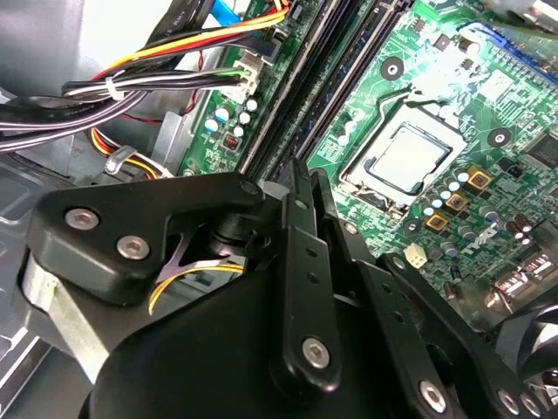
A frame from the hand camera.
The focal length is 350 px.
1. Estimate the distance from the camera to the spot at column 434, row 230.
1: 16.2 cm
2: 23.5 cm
2
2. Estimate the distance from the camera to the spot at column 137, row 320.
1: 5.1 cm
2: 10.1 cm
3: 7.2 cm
3
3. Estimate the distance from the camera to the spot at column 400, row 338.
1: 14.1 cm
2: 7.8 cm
2
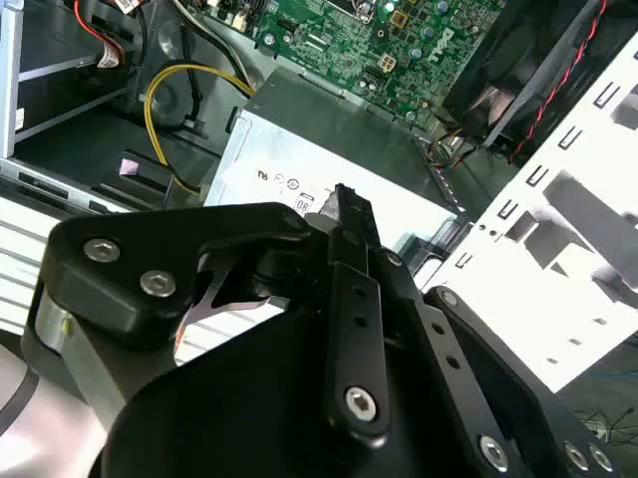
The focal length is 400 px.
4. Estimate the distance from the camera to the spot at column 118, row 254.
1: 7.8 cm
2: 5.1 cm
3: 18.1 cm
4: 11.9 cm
1
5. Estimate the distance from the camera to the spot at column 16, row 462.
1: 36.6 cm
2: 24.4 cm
1
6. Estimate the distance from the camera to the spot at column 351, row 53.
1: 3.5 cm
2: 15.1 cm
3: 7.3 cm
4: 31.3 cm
4
